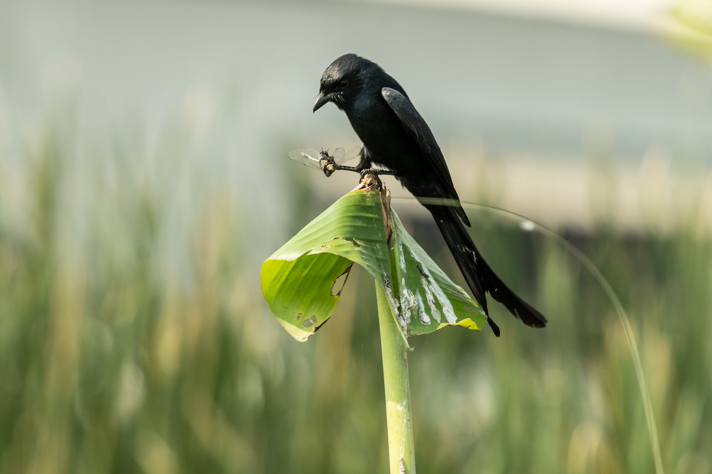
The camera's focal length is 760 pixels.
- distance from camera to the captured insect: 58.6 centimeters.
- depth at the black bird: 63.1 centimeters.
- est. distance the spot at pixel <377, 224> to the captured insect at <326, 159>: 11.8 centimeters.
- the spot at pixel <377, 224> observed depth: 48.7 centimeters.
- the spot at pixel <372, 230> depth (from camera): 48.2 centimeters.
